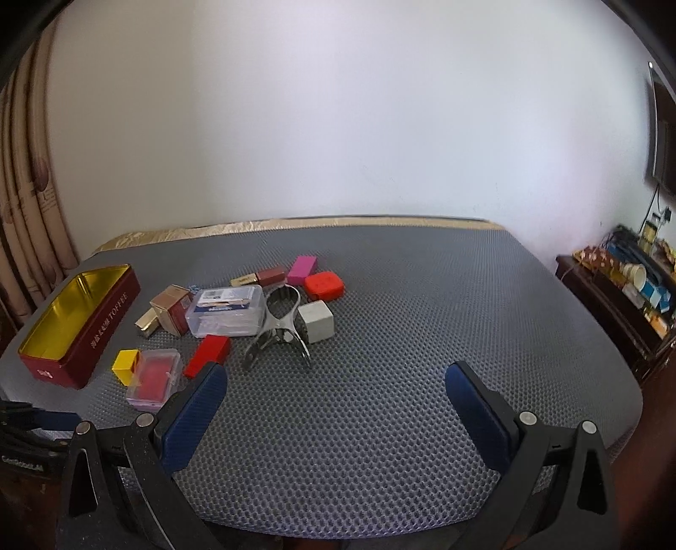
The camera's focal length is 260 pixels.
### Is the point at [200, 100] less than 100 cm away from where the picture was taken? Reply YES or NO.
YES

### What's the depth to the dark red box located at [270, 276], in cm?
37.6 cm

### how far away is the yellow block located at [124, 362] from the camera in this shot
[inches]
8.9 in

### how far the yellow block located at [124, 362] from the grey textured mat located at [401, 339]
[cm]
34.6 cm

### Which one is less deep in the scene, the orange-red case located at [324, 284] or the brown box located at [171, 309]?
the brown box

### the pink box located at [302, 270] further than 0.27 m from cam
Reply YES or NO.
YES

